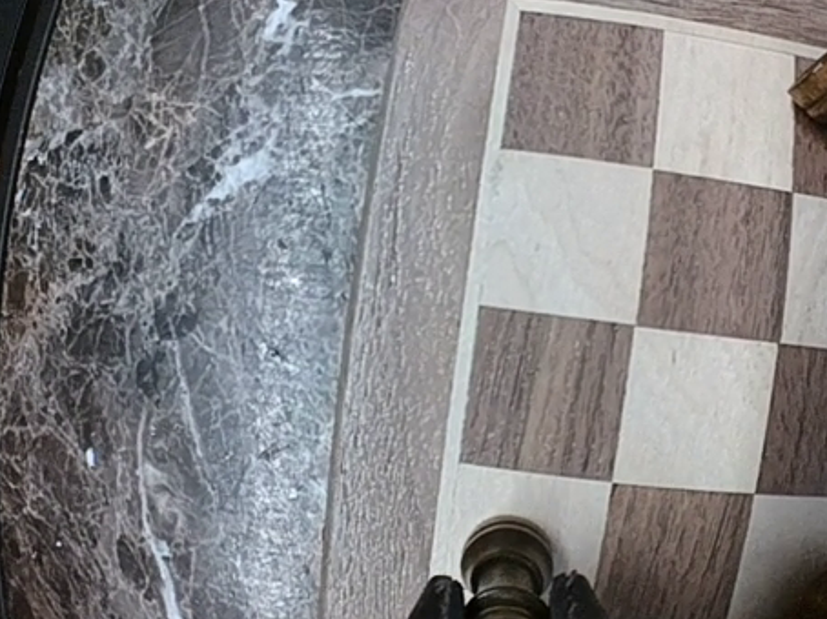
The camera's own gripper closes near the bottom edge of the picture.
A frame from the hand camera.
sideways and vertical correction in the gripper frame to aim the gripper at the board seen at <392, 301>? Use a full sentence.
Aligning the claw with the board seen at <392, 301> in the gripper's frame takes 0.022 metres left and 0.033 metres up.
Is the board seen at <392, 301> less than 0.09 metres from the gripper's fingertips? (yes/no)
Yes.
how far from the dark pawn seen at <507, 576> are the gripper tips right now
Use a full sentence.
The gap between the jaw tips and the dark pawn seen at <507, 576> is about 0.005 metres.
